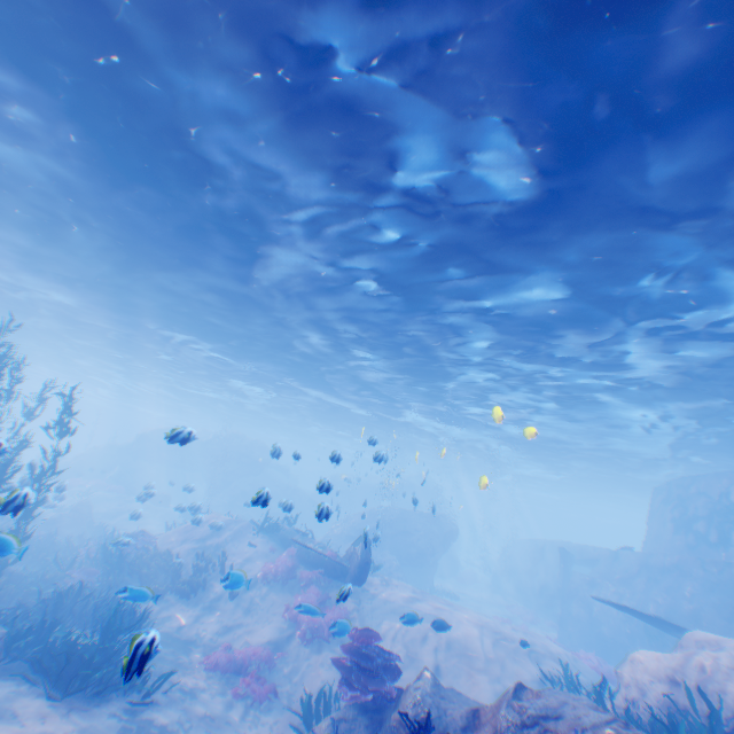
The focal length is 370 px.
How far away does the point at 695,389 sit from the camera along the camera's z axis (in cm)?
1554

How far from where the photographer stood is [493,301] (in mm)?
12469

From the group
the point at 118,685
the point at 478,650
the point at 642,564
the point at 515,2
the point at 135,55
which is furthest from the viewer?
the point at 642,564

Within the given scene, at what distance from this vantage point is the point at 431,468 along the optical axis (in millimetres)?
60125

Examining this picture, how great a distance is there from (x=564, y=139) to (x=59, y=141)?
1228 cm

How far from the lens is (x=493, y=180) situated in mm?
8156

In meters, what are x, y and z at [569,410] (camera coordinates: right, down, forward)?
(11.59, 2.46, 21.02)

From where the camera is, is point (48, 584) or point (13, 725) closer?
point (13, 725)

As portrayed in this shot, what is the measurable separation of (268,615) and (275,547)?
186 inches

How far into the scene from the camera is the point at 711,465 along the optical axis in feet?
84.3

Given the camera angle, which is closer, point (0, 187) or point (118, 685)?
point (118, 685)

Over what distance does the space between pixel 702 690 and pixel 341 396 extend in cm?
2290

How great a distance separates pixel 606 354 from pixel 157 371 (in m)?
33.8

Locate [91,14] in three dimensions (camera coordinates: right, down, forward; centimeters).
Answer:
(-498, -637, 663)

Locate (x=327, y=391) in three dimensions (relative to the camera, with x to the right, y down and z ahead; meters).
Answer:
(-3.01, 1.88, 27.94)

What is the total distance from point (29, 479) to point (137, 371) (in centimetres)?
2201

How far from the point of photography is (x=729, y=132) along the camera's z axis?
250 inches

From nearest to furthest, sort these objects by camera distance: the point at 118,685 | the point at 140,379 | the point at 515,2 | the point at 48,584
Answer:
the point at 515,2 → the point at 118,685 → the point at 48,584 → the point at 140,379

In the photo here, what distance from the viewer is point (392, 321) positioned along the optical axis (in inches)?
603

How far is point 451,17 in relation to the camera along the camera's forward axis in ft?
18.6

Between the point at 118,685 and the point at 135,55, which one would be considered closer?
the point at 135,55

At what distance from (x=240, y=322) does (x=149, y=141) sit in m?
10.3

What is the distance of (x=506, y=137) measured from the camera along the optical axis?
7.20m
